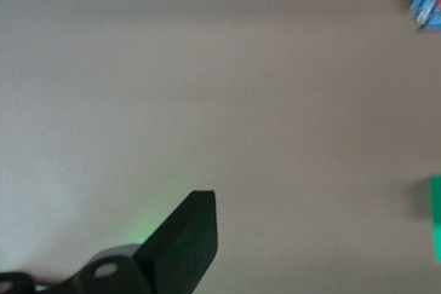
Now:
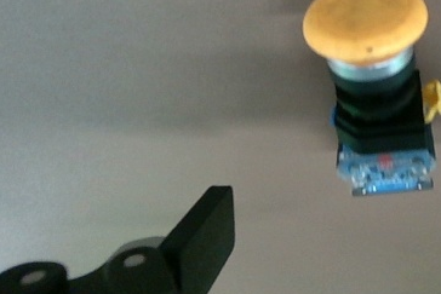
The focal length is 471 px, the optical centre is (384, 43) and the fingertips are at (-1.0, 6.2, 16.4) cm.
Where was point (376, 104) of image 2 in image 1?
out of view
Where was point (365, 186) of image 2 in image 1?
[428, 18]
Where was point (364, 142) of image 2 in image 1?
out of view
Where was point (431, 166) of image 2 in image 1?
out of view
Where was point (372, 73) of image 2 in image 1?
out of view
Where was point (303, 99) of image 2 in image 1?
out of view
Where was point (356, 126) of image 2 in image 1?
out of view
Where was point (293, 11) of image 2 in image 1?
out of view
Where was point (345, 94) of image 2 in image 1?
out of view
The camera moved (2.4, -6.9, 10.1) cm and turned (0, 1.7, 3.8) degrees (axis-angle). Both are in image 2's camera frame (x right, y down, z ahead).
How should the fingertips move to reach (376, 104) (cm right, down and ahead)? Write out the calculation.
In image 1: out of view, so can't triangulate
Estimated depth ≈ 15.5 cm
Right of the camera = (x - centre x) × depth / focal length = (376 - 384) × 15.5 / 471 = -0.3 cm
Down from the camera = (y - centre y) × depth / focal length = (104 - 43) × 15.5 / 471 = 2.0 cm
Offset = (right, down, depth) - fingertips = (-0.3, 2.0, 15.5) - (-1.0, 6.2, 16.4) = (0.7, -4.2, -0.9) cm
Is that point where the fingertips would close? no
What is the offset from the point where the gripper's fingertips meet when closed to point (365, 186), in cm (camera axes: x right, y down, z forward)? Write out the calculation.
In image 1: (428, 18)
Lens distortion: small
Corrected for the turn = (428, 18) rotated by (0, -1.7, -3.8) degrees = (412, 16)
Disparity in y = 16 - 186 = -170 px
Pixels from centre = 16 - 43 = -27 px
Depth = (focal length × move down - pixels from centre × move ahead) / disparity = (471 × (-6.9) - (-27) × 10.1) / (-170) = (-3249.9 - (-272.7)) / (-170) = -2977.2 / (-170) = 17.5 cm
Right of the camera = (x - centre x) × depth / focal length = (365 - 384) × 17.5 / 471 = -0.7 cm
Down from the camera = (y - centre y) × depth / focal length = (186 - 43) × 17.5 / 471 = 5.3 cm
Offset = (right, down, depth) - fingertips = (-0.7, 5.3, 17.5) - (-1.0, 6.2, 16.4) = (0.3, -0.9, 1.1) cm
Is that point where the fingertips would close? maybe
